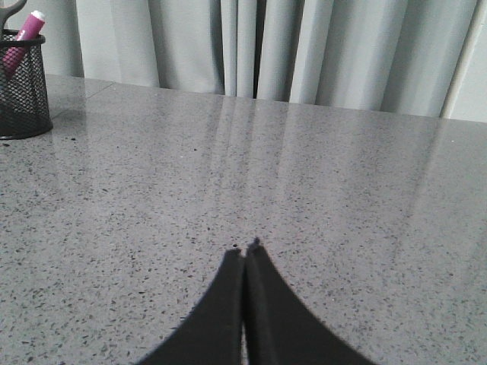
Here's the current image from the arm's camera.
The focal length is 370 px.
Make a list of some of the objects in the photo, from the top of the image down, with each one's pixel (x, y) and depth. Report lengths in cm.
pink marker: [35, 21]; 39.1 cm
black mesh pen holder: [23, 98]; 38.7 cm

